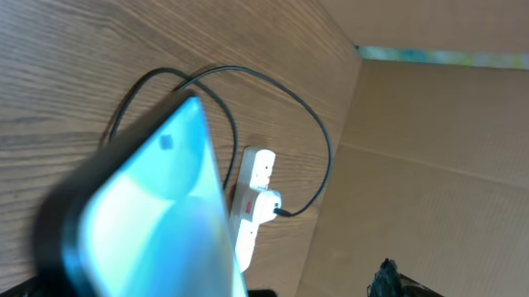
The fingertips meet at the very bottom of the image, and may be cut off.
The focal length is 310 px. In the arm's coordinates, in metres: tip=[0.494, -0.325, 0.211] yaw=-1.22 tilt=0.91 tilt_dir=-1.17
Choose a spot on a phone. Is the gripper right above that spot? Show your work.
Phone: at (136, 264)
Going straight down, the gripper lands at: (216, 278)
Gap right in the picture ≈ -0.034 m
Gap up in the picture ≈ 0.034 m
Picture right, in the arm's axes = (cos(yaw), sin(yaw)) = (cos(-1.22), sin(-1.22)) = (0.344, -0.939)
Picture up, in the arm's axes = (-sin(yaw), cos(yaw)) = (0.939, 0.344)
Move = gap right * picture right + gap up * picture up = -0.034 * (0.344, -0.939) + 0.034 * (0.939, 0.344) = (0.020, 0.044) m
Goal = tip + move = (0.494, -0.325) + (0.020, 0.044) = (0.514, -0.281) m
Length of the move = sqrt(0.020^2 + 0.044^2) = 0.048 m
Lined up (within 0.02 m)? 0.048 >= 0.02, so no
